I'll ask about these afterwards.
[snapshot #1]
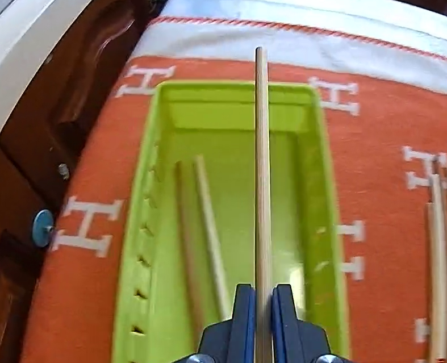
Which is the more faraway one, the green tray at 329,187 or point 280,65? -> point 280,65
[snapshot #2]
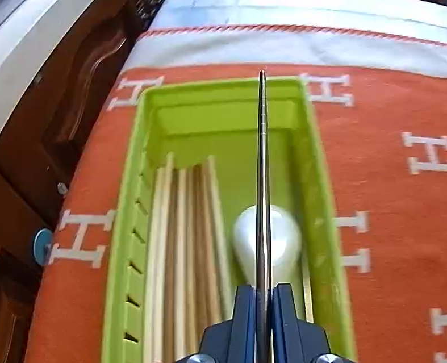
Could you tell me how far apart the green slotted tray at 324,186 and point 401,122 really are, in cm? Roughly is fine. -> around 14 cm
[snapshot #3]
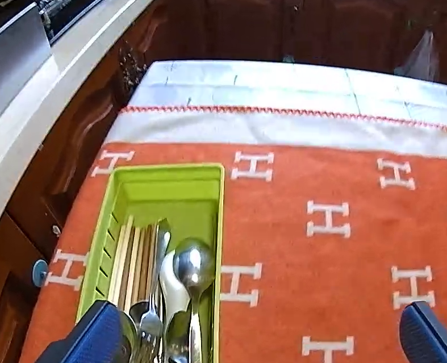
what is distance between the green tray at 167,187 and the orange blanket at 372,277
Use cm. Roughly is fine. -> around 23 cm
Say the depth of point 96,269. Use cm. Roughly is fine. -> around 29 cm
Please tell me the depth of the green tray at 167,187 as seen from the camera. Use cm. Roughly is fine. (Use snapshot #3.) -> around 37 cm
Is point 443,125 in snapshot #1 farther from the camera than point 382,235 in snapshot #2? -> yes
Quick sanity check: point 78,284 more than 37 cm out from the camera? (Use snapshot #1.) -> no
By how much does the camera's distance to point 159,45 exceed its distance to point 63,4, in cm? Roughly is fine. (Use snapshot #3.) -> around 21 cm
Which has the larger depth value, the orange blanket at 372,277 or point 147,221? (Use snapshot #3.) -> point 147,221
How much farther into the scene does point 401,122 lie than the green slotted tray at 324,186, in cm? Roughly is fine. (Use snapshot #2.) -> around 8 cm
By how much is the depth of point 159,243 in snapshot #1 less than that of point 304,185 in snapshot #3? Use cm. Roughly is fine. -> 16 cm
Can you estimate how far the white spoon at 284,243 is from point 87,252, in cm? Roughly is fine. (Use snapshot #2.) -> around 13 cm
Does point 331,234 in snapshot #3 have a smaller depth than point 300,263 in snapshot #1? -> no
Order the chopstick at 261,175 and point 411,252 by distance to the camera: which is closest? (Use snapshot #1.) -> the chopstick at 261,175
